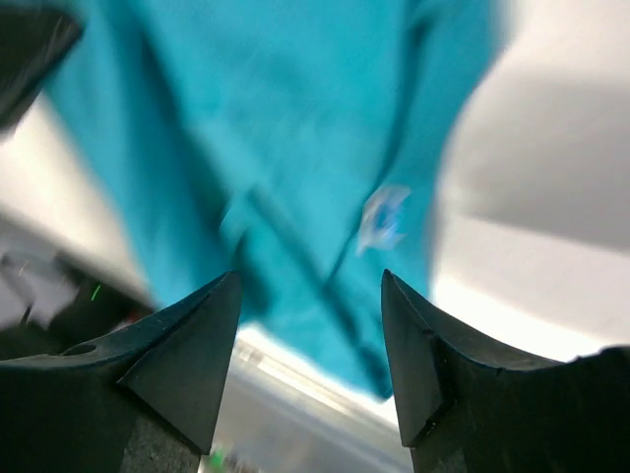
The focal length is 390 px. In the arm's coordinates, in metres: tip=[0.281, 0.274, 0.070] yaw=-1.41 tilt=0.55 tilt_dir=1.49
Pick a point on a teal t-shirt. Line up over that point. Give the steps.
Teal t-shirt: at (277, 129)
Where the gripper would land: (366, 212)
Gap right in the picture ≈ -0.047 m
Gap up in the picture ≈ 0.031 m
Picture right, in the arm's axes = (cos(yaw), sin(yaw)) = (cos(-1.41), sin(-1.41)) = (0.160, -0.987)
Picture up, in the arm's axes = (-sin(yaw), cos(yaw)) = (0.987, 0.160)
Move = gap right · picture right + gap up · picture up = -0.047 · (0.160, -0.987) + 0.031 · (0.987, 0.160) = (0.023, 0.051) m
Goal = tip + move = (0.281, 0.274) + (0.023, 0.051) = (0.304, 0.325) m
Distance to move = √(0.023² + 0.051²) = 0.056 m
Lined up already (within 0.02 m)? 0.056 ≥ 0.02, so no
